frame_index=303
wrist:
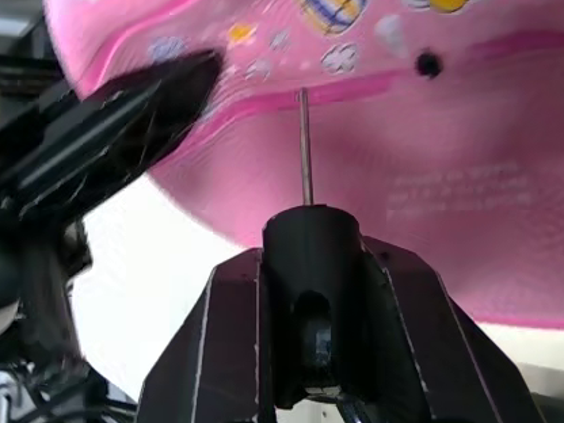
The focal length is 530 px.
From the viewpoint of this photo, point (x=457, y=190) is 13 centimetres away.
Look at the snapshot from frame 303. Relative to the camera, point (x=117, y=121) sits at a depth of 14 centimetres.
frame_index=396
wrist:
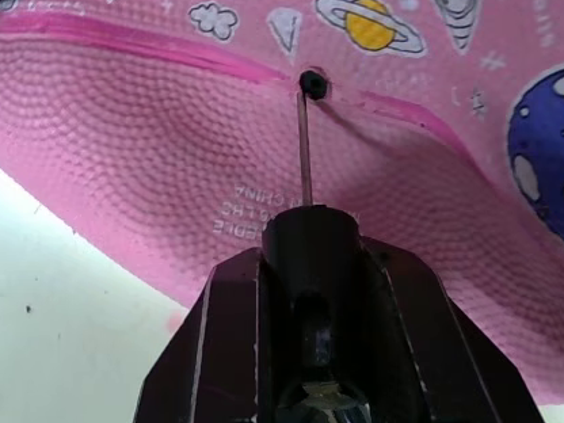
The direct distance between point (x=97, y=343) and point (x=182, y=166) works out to 14 centimetres.
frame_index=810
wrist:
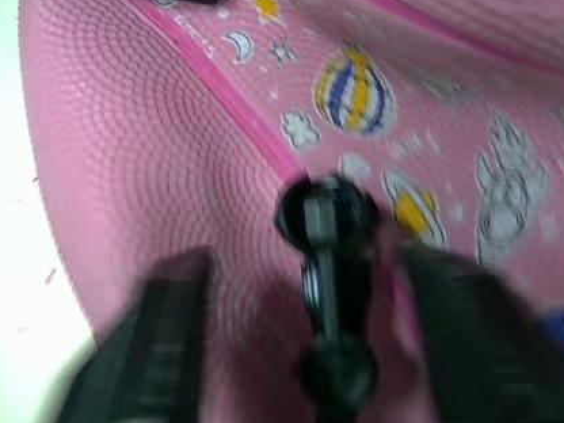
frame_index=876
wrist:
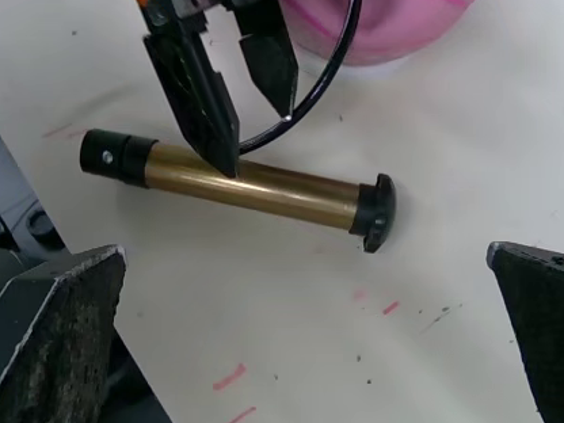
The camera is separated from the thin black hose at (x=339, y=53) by 31 centimetres.
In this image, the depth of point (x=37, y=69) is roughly 38 centimetres.
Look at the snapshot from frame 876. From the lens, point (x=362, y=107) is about 37 centimetres away.
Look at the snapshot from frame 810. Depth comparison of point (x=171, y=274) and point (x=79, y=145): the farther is point (x=79, y=145).
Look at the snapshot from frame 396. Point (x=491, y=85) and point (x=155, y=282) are 8 centimetres apart.
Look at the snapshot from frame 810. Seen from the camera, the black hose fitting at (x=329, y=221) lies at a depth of 9 centimetres.
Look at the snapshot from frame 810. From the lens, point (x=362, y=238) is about 9 centimetres away.
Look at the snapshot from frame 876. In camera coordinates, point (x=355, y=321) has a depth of 30 centimetres.
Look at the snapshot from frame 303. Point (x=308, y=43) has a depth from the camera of 13 centimetres.
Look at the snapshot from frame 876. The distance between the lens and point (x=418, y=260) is 32 centimetres.
